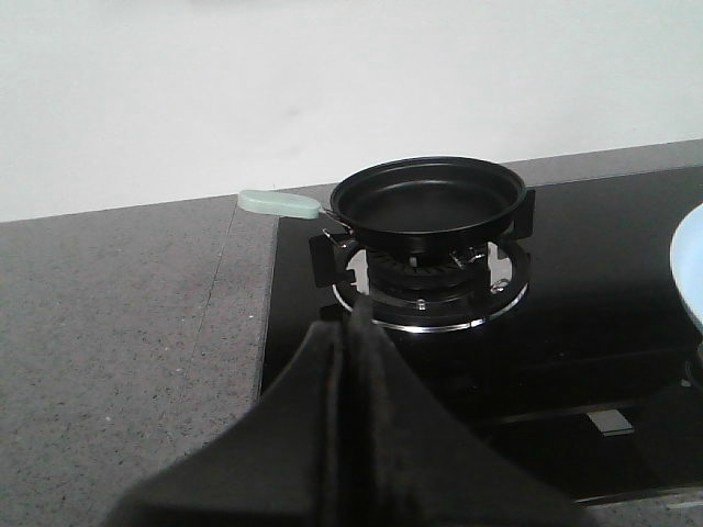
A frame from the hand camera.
Query: Where in the image can you see a pale green handle?
Result: (279, 203)
Query: For the spot at (684, 233) and the spot at (275, 407), whose distance to the camera is larger? Reply in plain English.
Result: The spot at (684, 233) is farther.
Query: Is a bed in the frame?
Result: No
